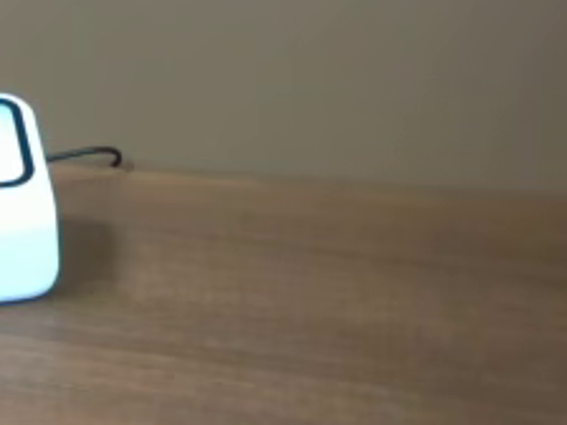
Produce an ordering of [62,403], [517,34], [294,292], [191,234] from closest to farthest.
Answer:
[62,403] < [294,292] < [191,234] < [517,34]

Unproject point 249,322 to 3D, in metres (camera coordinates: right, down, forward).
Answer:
(-0.021, 0.060, 0.463)

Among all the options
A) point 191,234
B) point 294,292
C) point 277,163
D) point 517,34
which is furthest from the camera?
point 277,163

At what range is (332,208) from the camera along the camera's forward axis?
597 mm

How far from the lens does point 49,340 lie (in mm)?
427

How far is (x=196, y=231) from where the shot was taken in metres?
0.551

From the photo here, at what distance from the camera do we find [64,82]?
60.6cm

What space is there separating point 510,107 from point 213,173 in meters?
0.211

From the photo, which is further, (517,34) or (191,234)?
(517,34)

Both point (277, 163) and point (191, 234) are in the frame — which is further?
point (277, 163)

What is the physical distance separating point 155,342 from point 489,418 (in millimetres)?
163

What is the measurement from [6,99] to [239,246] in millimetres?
176

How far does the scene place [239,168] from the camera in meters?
0.640

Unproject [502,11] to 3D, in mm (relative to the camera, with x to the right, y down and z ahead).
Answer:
(140, -134, 588)

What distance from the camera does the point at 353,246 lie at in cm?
55.0

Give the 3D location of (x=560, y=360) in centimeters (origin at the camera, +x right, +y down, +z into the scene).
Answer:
(13.5, 7.5, 46.3)

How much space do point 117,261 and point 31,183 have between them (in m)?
0.083

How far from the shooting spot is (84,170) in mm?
619

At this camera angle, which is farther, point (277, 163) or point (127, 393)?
point (277, 163)

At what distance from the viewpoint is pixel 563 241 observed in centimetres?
58.4

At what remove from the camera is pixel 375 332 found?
0.467 m

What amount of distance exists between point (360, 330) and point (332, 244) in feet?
0.309

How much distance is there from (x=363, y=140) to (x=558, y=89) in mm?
131
